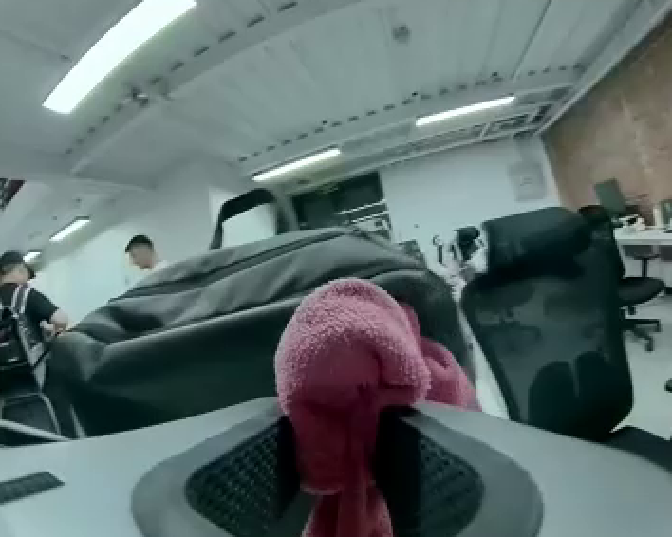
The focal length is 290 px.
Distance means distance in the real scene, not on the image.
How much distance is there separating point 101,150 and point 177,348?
328.7 cm

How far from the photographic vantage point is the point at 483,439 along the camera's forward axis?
64 mm

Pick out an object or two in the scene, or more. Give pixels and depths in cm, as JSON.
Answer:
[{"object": "cloth", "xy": [346, 365], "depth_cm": 8.1}, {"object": "backpack", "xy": [194, 327], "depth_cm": 14.0}]

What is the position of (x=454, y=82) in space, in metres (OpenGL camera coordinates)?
(1.454, 2.271, -2.962)

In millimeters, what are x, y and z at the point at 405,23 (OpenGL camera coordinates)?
(574, 2034, -1890)

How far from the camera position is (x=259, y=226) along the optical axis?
4416 mm

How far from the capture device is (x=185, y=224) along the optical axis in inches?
135.11

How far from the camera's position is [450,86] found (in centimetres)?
305.2

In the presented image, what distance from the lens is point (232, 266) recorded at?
19.7 cm

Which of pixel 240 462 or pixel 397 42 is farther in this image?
pixel 397 42

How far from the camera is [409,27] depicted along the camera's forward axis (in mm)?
1942

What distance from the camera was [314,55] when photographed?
2141mm

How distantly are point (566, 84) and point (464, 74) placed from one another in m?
1.474

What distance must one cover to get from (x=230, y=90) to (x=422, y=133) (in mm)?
2844

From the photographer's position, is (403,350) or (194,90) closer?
(403,350)

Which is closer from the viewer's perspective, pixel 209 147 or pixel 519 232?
pixel 519 232

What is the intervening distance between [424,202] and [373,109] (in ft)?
5.779

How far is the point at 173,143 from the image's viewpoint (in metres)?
2.923
